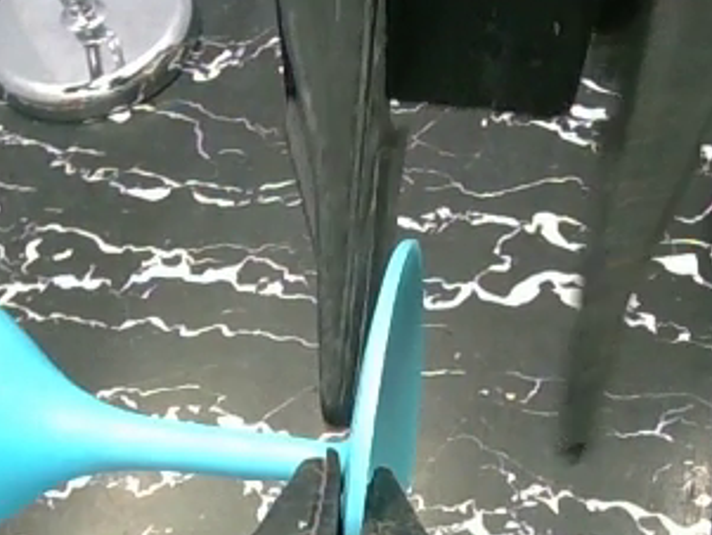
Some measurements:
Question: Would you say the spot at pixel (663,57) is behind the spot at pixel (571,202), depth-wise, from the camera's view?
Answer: No.

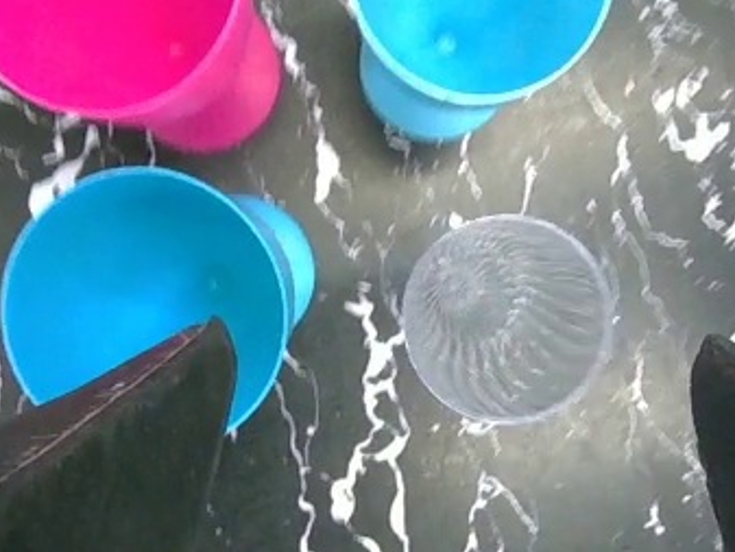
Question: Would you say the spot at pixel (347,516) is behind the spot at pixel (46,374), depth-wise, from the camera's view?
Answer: Yes.

